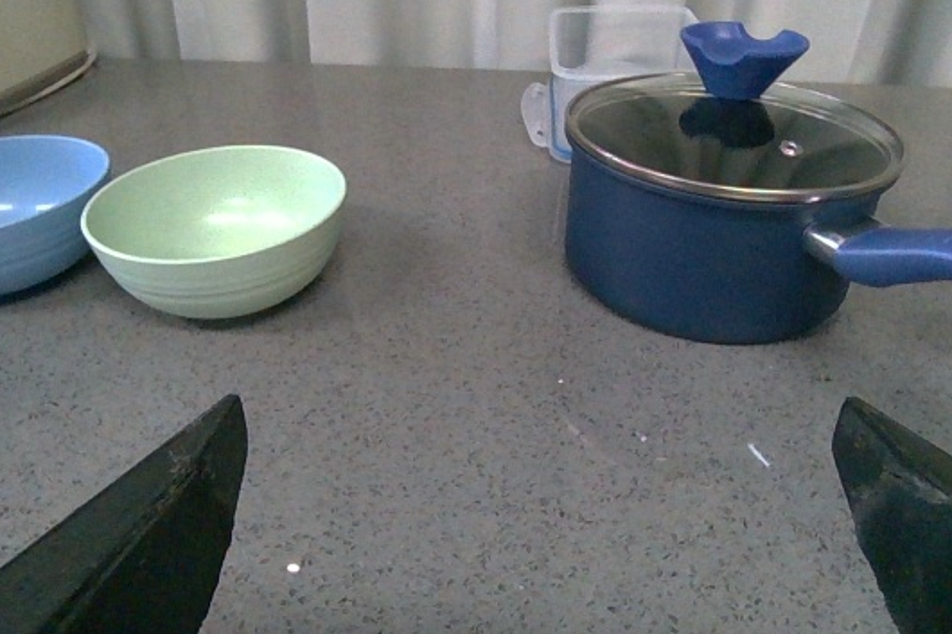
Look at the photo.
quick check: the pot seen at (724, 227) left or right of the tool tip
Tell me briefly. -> The pot lies to the gripper's right.
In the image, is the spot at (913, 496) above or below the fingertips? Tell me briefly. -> In the image, the spot at (913, 496) is below the fingertips.
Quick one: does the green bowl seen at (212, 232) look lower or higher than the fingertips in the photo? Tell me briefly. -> In the photo, the green bowl seen at (212, 232) appears higher than the fingertips.
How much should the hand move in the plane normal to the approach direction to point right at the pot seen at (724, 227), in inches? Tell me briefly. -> Move 4.3 inches right and 3.3 inches down.
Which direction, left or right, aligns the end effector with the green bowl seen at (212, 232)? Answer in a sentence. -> The lateral correction needed for the green bowl is to the left.
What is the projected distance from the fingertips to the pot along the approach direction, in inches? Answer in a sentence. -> Ignoring sideways offset, the pot is ahead of the fingertips along the gripper's pointing direction by 8.5 inches.
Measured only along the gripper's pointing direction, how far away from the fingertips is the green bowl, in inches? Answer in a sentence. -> Projected onto the approach axis, the distance from the fingertips to the green bowl comes to 12.3 inches.
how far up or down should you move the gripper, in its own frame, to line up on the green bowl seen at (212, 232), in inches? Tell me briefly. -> It's 5.5 inches down in the gripper's frame.
